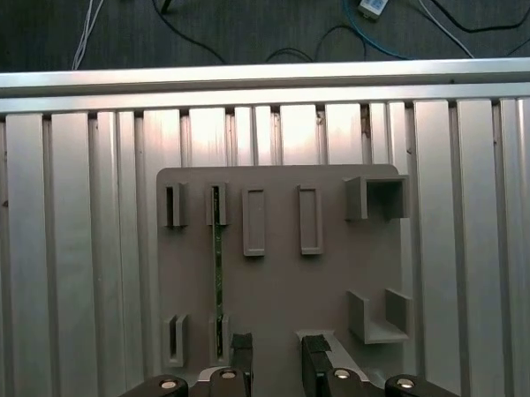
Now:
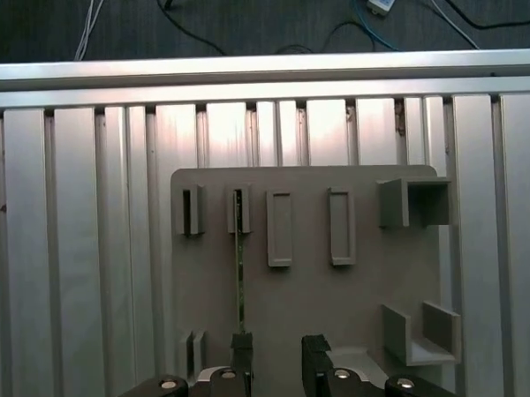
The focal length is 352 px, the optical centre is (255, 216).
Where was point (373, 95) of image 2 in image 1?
[341, 101]
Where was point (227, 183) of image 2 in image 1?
[207, 181]
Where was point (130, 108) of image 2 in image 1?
[120, 113]
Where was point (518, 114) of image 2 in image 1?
[473, 118]
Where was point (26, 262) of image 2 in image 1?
[26, 252]
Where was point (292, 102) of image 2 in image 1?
[267, 107]
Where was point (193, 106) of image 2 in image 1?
[177, 111]
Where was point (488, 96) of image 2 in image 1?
[445, 102]
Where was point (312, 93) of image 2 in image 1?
[285, 99]
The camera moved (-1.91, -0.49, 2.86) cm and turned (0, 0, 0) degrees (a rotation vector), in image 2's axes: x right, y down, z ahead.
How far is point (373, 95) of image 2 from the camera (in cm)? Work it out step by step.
Same point in image 1: (341, 101)
Lens distortion: small
Without the rotation = (341, 101) rotated by (0, 0, 0) degrees = (341, 101)
Parallax in x = 341 - 373 = -32 px
Pixels from centre = 341 - 255 = 86 px
Depth = (focal length * move right - pixels from centre * move ahead) / parallax = (352 * (-1.91) - 86 * 2.86) / (-32) = (-672.32 - 245.96) / (-32) = -918.28 / (-32) = 28.7 cm
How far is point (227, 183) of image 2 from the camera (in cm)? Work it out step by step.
Same point in image 1: (207, 181)
Lens distortion: small
Without the rotation = (207, 181) rotated by (0, 0, 0) degrees = (207, 181)
Parallax in x = 207 - 227 = -20 px
Pixels from centre = 207 - 255 = -48 px
Depth = (focal length * move right - pixels from centre * move ahead) / parallax = (352 * (-1.91) - (-48) * 2.86) / (-20) = (-672.32 - (-137.28)) / (-20) = -535.04 / (-20) = 26.8 cm
